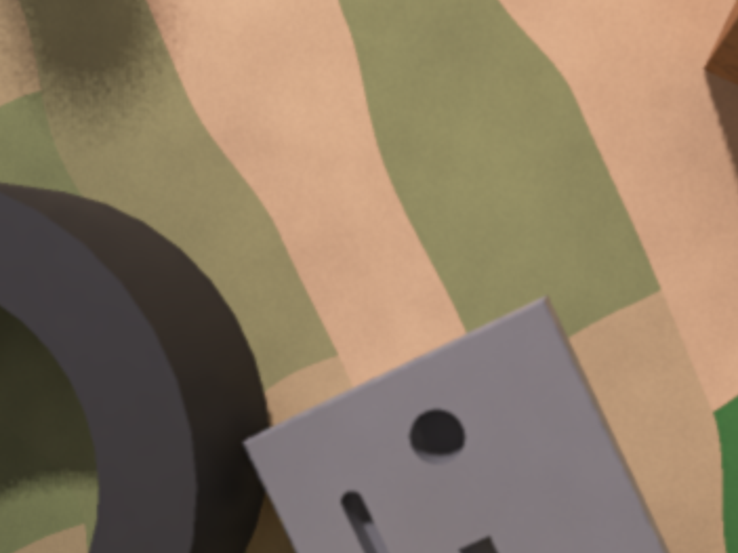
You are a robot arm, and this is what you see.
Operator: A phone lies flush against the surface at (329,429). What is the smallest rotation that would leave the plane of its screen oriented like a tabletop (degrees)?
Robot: 0°
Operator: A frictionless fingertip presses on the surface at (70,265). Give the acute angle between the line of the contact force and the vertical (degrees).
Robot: 0°
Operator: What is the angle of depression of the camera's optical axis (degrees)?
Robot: 79°
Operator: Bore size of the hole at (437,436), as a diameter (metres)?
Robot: 0.010 m
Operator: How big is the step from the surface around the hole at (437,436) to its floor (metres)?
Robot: 0.014 m
